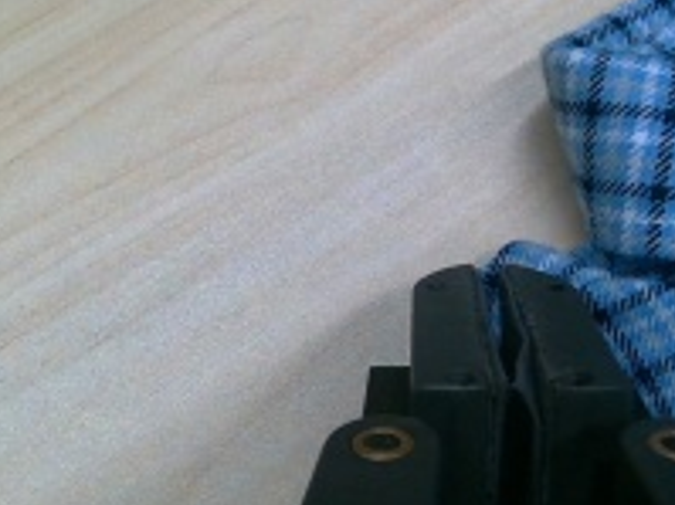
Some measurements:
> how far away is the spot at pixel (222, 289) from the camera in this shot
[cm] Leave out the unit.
11.9
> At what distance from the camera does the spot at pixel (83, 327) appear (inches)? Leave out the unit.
4.7
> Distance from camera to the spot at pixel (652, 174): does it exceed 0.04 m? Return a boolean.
True
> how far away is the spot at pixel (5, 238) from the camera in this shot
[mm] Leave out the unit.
125
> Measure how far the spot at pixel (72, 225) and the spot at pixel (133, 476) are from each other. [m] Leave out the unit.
0.042
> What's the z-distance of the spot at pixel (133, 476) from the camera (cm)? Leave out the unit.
10.9
